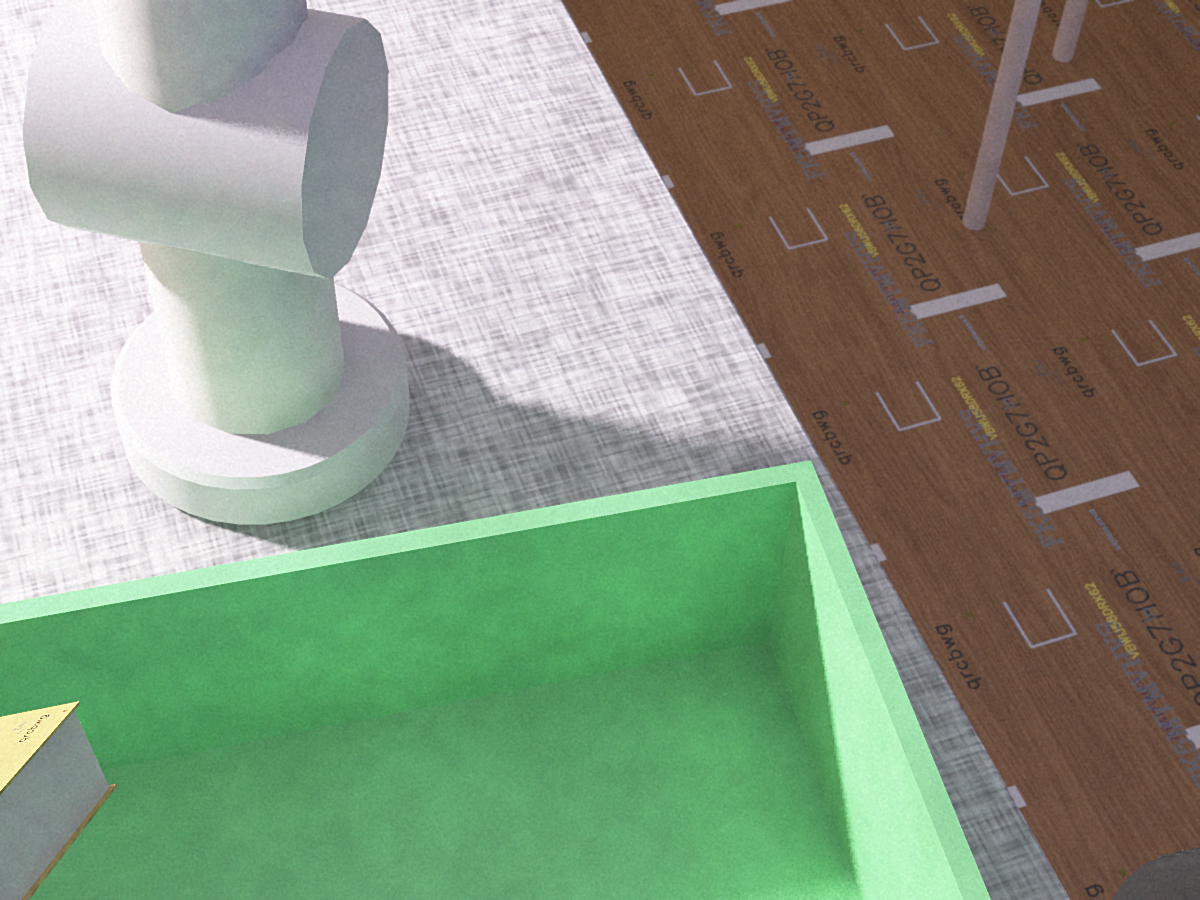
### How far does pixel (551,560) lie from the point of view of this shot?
0.74 m

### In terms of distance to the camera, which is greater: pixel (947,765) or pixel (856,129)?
pixel (856,129)

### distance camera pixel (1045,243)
2.27 m

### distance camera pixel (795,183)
2.33 m

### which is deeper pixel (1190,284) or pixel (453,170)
pixel (1190,284)

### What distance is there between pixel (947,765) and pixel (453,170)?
0.45 m

